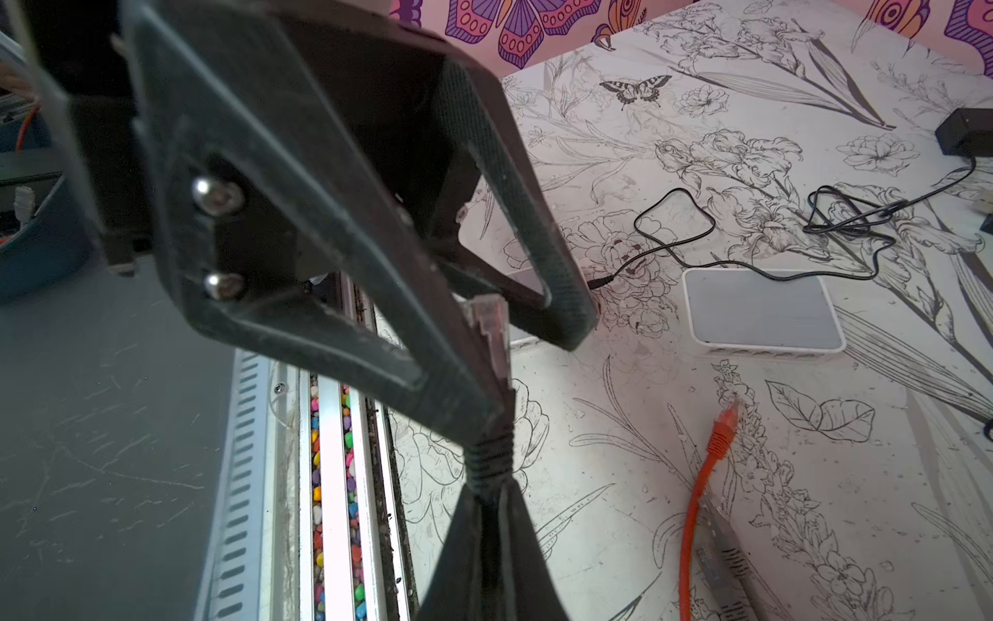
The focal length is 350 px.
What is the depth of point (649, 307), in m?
0.316
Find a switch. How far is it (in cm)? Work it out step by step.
Location: (763, 309)
Opposite edges: (762, 352), (766, 275)
Size in the image = √((766 − 762)² + (352 − 275)²) = 77 px
Real size ≈ 6.4 cm
Distance from the camera = focal length × real size ÷ size in the image = 350 × 6.4 ÷ 77 = 29.1 cm
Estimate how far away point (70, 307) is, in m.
0.435
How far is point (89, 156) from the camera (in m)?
0.066
